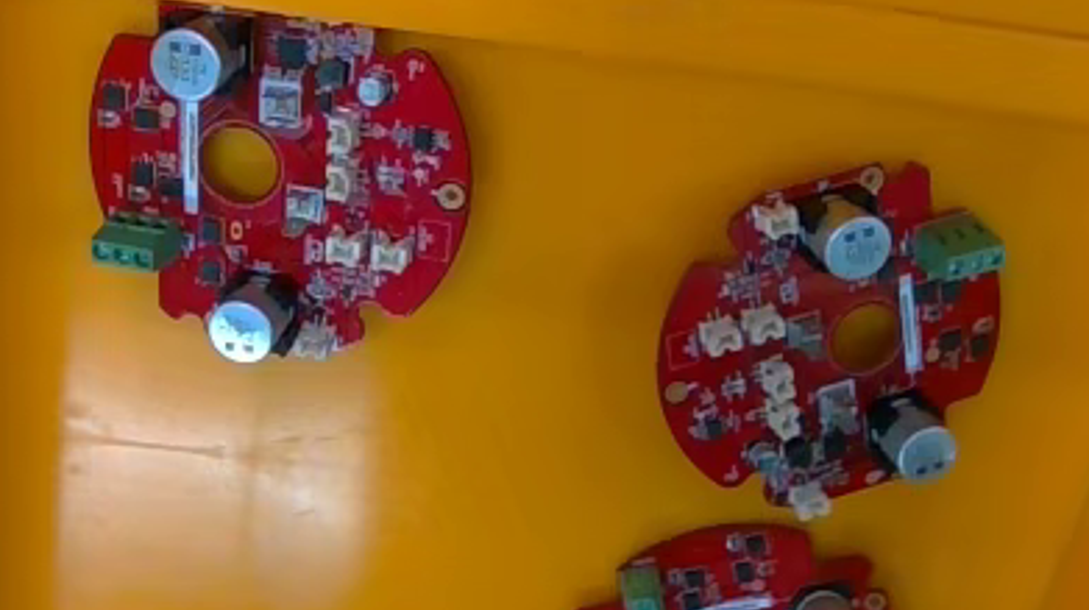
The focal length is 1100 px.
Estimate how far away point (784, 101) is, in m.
0.257
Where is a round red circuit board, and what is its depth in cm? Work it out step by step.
Location: (371, 174)
Edge pixels: (93, 158), (465, 209)
Apparent size = √((465 - 93)² + (209 - 158)²) = 375 px
Real size ≈ 8.9 cm
Distance from the camera = focal length × real size / apparent size = 1100 × 8.9 / 375 = 26.1 cm
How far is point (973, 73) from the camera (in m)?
0.189
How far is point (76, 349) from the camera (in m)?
0.280
